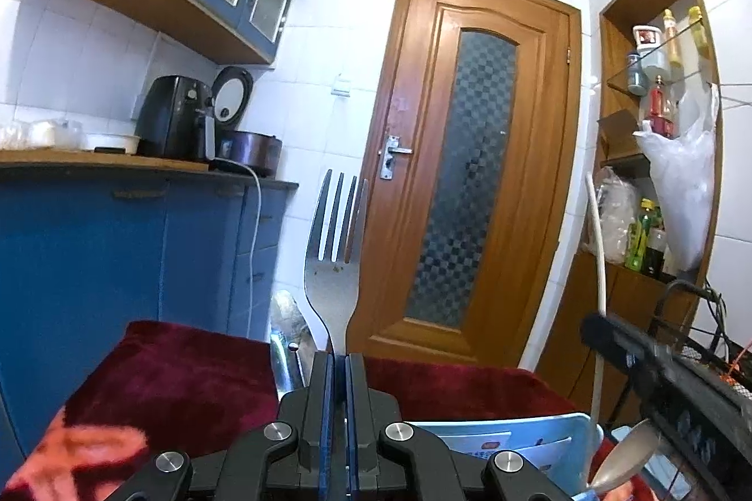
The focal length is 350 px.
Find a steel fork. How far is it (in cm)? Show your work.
Location: (331, 278)
Endpoints: (305, 259), (358, 264)
Apparent span = sqrt((358 - 305)^2 + (264 - 259)^2) = 53 px
Physical span ≈ 2.0 cm
Depth = focal length * physical span / apparent span = 350 * 2.0 / 53 = 13.2 cm
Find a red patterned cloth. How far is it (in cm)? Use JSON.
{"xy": [174, 388], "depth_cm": 29.2}
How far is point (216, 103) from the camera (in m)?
1.206
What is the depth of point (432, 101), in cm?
124.2
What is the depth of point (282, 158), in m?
1.428
